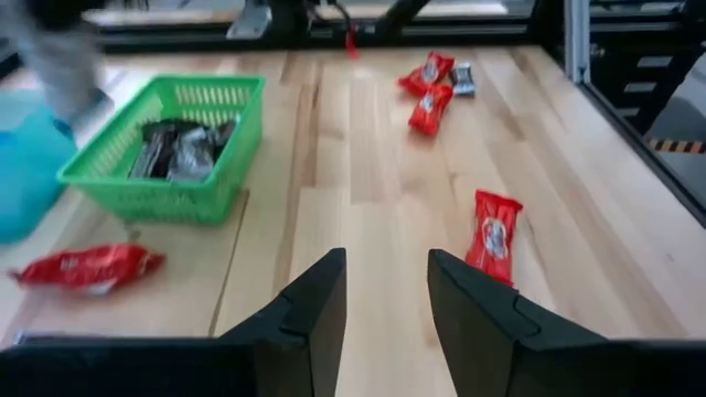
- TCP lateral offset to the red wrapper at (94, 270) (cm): left: 18.6
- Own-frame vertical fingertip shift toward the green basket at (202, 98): up
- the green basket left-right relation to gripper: left
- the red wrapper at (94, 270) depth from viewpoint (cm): 23.7
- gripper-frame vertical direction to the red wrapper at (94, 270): down
